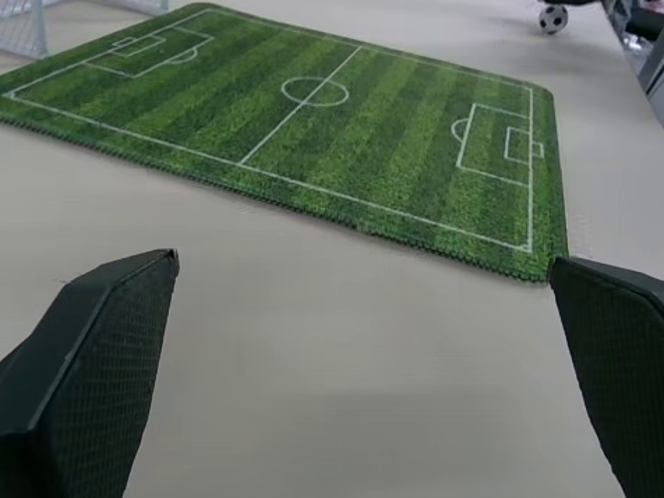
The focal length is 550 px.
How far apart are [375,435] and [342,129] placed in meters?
0.15

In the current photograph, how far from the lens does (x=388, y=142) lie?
0.755 feet

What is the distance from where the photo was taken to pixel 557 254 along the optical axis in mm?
181

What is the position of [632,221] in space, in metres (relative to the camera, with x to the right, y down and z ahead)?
(0.114, -0.011, 0.209)

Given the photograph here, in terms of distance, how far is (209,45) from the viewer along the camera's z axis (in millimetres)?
295

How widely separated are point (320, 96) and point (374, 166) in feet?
0.22

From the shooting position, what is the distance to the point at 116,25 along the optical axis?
0.30m

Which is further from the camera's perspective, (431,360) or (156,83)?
(156,83)

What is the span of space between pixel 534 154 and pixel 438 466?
17.0cm

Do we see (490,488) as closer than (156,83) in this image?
Yes

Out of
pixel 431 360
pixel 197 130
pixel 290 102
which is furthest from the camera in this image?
pixel 290 102

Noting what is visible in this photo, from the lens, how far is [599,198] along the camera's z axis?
0.723ft

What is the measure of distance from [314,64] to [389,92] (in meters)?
0.05

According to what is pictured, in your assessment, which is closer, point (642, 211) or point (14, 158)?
point (14, 158)

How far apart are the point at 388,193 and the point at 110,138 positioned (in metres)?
0.10

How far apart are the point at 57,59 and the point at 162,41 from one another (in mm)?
59

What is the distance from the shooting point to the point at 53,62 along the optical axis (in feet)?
0.81

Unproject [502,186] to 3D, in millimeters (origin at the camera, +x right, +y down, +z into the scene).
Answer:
(67, -25, 215)

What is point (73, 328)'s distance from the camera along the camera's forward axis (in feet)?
0.22

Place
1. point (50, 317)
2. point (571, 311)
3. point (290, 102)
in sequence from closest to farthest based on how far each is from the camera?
point (50, 317) < point (571, 311) < point (290, 102)

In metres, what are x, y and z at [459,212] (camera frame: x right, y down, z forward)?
(0.045, -0.013, 0.194)

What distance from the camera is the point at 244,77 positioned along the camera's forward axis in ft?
0.87

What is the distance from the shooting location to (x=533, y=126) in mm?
269
